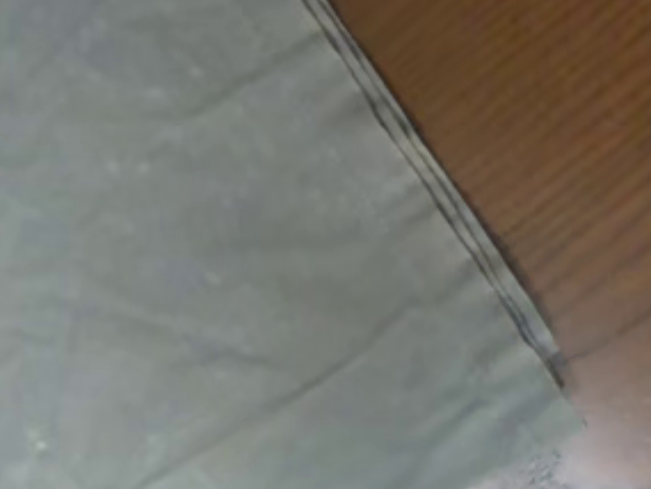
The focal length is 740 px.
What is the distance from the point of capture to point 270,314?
0.249 m

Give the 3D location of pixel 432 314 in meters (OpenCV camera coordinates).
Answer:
(0.035, 0.023, 0.246)

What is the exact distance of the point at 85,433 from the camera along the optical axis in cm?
26.0

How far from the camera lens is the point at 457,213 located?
0.784ft

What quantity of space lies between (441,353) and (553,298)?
0.133ft

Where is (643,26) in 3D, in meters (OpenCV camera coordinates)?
(0.096, -0.066, 0.225)

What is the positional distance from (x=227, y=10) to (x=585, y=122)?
117 millimetres

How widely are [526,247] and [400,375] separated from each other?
5.9cm

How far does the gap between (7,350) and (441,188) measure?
0.520 ft

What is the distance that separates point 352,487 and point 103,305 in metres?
0.107

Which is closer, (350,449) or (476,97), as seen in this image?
(476,97)

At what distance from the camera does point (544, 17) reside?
0.226 meters

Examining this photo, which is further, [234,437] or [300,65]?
[234,437]

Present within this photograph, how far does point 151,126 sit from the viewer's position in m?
0.237

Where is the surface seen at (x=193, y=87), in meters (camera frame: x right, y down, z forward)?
(-0.042, -0.050, 0.234)

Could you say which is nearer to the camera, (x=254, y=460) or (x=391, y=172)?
(x=391, y=172)

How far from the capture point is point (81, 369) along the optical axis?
25.5 centimetres

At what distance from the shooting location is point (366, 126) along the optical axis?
23.5 cm

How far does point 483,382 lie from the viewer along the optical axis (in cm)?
25.1

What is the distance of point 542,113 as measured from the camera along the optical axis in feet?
0.761

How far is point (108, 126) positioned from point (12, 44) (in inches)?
1.57
